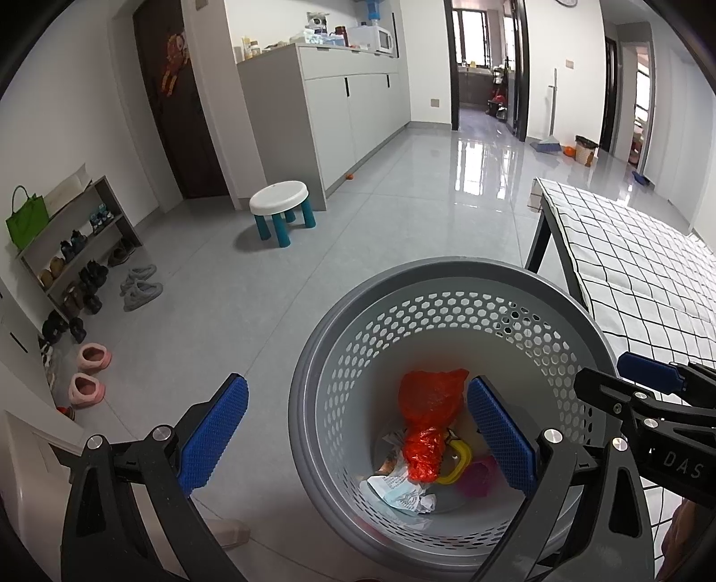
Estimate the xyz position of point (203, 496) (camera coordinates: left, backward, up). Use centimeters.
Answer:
(39.0, -47.3, -49.5)

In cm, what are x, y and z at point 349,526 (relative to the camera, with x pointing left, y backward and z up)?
(0.5, -11.2, -12.4)

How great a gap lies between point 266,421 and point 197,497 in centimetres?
30.2

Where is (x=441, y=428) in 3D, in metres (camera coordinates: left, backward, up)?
(-0.106, -0.313, -0.166)

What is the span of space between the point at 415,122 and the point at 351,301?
309.4 centimetres

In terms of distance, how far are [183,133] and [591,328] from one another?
229.3 centimetres

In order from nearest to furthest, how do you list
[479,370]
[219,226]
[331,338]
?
[331,338] < [479,370] < [219,226]

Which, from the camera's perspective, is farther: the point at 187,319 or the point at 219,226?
the point at 219,226

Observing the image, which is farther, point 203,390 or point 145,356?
point 145,356

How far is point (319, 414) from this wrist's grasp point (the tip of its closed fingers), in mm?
80

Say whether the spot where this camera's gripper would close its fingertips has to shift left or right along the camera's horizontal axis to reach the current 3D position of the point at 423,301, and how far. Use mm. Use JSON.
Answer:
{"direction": "right", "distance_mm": 66}

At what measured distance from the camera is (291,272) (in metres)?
1.014

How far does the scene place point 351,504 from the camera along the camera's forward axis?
0.453 ft

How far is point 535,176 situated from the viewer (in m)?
1.561

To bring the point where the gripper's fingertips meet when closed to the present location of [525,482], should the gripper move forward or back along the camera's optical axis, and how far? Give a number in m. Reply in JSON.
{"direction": "back", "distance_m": 0.076}

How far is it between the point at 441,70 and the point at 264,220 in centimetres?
252.4

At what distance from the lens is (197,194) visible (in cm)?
184.1

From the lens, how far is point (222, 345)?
0.807 m

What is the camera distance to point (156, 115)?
1319 mm

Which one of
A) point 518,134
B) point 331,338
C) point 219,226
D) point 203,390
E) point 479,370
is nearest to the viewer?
point 331,338

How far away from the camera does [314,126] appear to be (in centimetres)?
103.6

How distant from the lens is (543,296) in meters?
0.218

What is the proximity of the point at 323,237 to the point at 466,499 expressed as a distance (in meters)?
1.071

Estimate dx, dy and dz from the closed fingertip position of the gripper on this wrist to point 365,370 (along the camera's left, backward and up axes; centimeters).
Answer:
(-0.8, -15.1, -4.0)

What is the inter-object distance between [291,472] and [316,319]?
1.514 feet

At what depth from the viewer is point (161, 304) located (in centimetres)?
99.0
